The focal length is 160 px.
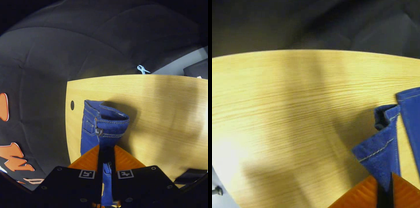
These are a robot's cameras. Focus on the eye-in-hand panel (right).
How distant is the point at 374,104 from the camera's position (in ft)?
0.882

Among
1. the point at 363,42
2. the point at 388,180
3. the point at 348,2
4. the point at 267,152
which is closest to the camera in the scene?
the point at 388,180

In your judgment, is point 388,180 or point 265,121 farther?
point 265,121

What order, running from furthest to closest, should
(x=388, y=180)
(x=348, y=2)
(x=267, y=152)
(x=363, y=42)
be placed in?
(x=363, y=42)
(x=348, y=2)
(x=267, y=152)
(x=388, y=180)

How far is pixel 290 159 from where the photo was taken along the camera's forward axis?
0.196 metres

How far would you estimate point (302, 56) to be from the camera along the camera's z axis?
0.243 meters

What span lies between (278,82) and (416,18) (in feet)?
2.305

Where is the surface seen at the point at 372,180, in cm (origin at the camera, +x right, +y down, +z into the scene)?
(4.2, 7.6, 11.3)

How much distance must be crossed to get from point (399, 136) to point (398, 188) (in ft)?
0.673

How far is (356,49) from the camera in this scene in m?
0.854

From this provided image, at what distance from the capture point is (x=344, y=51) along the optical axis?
27.6 centimetres

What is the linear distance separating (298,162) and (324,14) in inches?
27.67

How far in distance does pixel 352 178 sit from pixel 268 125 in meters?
0.152

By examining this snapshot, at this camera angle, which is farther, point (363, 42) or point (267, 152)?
point (363, 42)

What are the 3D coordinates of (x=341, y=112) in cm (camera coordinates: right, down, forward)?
(4.0, 1.6, 24.2)

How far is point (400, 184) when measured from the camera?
0.097 metres

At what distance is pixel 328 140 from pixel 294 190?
0.097 m

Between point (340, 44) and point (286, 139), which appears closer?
point (286, 139)

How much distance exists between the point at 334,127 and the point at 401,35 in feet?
2.273

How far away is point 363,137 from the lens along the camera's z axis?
9.52 inches

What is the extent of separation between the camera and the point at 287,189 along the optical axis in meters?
0.180

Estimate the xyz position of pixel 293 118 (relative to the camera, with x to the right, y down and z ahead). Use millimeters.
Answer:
(-32, 21, 214)

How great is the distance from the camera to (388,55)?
322 millimetres
